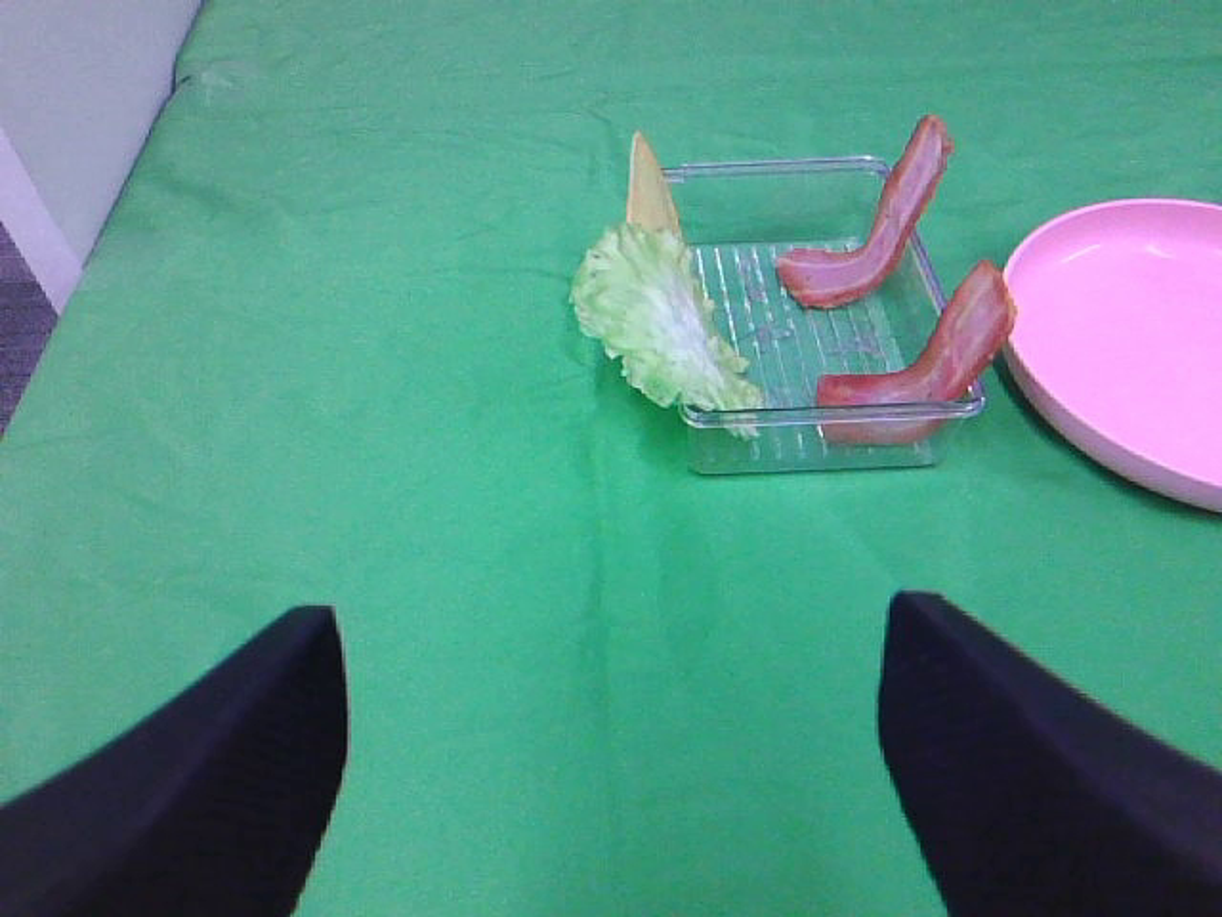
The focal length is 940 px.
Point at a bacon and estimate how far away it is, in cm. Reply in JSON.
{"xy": [821, 277], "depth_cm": 53.1}
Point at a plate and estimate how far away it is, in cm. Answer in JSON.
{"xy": [1114, 348], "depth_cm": 49.5}
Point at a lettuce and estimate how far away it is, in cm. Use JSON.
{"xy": [638, 297], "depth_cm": 43.6}
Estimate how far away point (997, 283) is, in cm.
40.9
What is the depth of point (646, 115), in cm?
65.9
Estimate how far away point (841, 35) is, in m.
0.731
